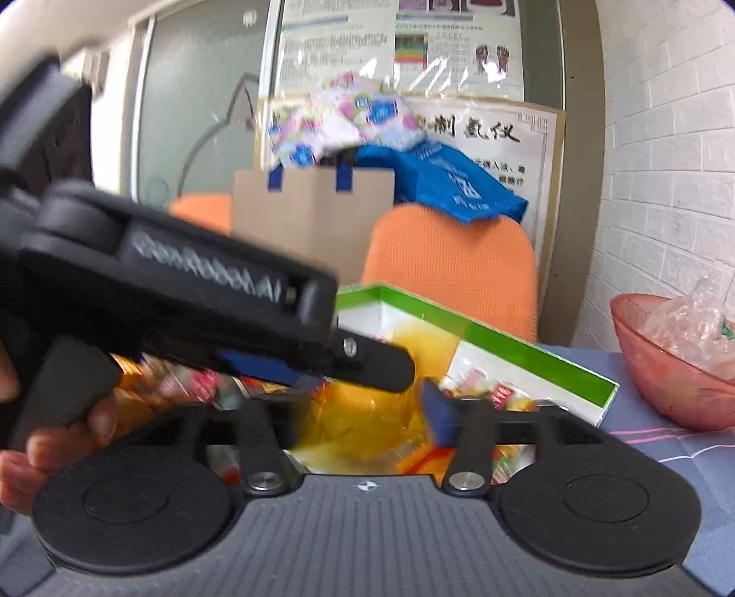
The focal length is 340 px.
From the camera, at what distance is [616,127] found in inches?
25.02

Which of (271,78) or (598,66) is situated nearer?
(598,66)

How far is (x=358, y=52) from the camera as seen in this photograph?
822 millimetres

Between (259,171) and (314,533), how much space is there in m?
0.850

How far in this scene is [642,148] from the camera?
20.53 inches

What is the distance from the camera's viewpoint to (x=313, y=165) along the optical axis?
741 millimetres

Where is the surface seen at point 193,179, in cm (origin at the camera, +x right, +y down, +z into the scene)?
(-67.4, -46.2, 112.3)

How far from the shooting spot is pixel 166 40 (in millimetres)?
940

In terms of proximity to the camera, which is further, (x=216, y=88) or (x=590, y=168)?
(x=216, y=88)

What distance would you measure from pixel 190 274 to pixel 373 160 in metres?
0.736

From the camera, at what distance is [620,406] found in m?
0.260

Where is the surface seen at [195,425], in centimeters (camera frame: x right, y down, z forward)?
(-4.3, 3.0, 7.2)

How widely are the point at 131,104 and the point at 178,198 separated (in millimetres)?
583

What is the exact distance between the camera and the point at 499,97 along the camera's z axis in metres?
0.771

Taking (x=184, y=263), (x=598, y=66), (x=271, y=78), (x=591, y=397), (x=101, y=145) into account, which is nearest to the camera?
(x=184, y=263)

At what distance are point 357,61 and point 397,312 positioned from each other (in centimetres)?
86.1

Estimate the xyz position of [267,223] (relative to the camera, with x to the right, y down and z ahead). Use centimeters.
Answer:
(-24.8, -18.8, 79.0)

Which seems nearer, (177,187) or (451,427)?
(451,427)

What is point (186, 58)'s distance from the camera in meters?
0.956

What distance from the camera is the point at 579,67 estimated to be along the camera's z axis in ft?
2.188

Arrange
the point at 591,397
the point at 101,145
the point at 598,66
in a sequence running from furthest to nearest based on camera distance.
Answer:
the point at 101,145 > the point at 598,66 > the point at 591,397

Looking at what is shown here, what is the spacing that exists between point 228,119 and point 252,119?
0.112 m

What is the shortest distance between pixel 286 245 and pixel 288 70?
603 millimetres
